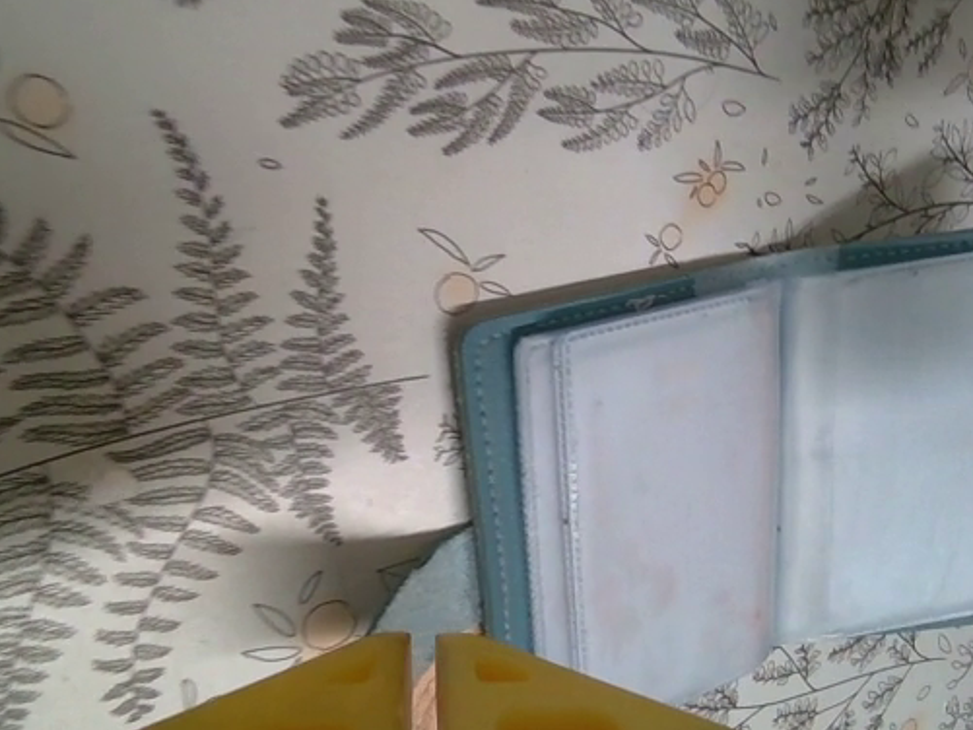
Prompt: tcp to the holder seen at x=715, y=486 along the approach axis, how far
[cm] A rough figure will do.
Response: Around 7 cm to go.

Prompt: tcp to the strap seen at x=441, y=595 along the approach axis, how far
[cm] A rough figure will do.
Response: Around 5 cm to go.

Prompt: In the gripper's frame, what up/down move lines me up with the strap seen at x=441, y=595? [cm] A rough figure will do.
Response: It's 3 cm down in the gripper's frame.

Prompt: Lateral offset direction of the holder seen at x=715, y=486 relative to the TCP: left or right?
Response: Easy: right.

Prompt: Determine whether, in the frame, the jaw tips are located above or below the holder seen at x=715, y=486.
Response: The jaw tips appear below the holder seen at x=715, y=486 in the frame.

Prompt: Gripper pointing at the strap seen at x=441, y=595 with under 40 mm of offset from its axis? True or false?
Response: true

